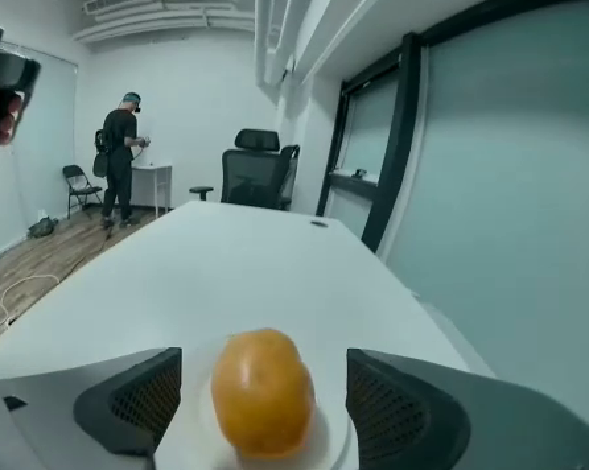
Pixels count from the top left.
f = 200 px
Question: how far between the person near (120, 163) and pixel (270, 291)
I need it in metres.
Answer: As the crow flies, the person near (120, 163) to pixel (270, 291) is 2.53 meters.

Question: Need the closer of pixel (270, 291) and the person near (120, 163) to the camera.
Answer: Of pixel (270, 291) and the person near (120, 163), the camera is closer to pixel (270, 291).

Question: how about pixel (371, 100), is it farther than 1 meter from the camera
Return a boolean.
Answer: true

Question: Depth reading at pixel (264, 279)? I need it in metres.
Answer: Pixel (264, 279) sits 0.35 meters from the camera.

Question: For this image, determine the depth of pixel (86, 217). I need it in metres.
Answer: Pixel (86, 217) is at a depth of 1.96 meters.

Question: distance from camera to pixel (185, 155)? I need it in metres.
Answer: The camera's distance to pixel (185, 155) comes out to 2.53 meters.

